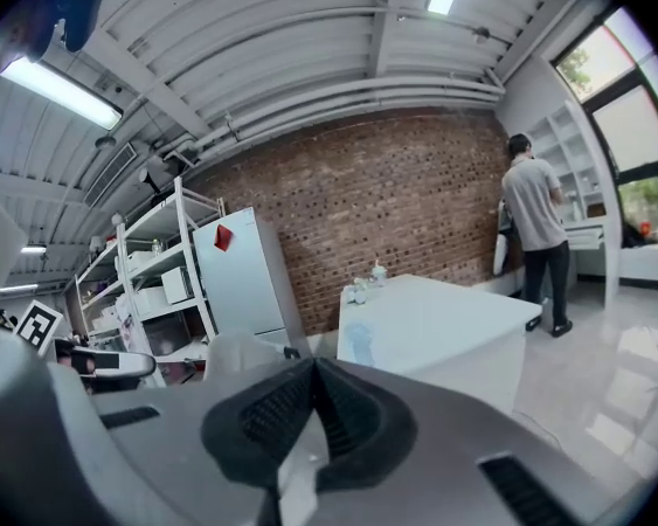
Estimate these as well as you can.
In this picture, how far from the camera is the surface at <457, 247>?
Approx. 1.63 metres
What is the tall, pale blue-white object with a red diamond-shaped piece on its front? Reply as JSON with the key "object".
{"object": "refrigerator"}
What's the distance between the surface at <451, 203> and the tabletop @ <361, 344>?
Approx. 1.93 metres
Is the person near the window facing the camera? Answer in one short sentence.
No, their back is to the camera.
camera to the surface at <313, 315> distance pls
Approx. 1.68 metres
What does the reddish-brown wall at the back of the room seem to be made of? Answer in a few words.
Brick
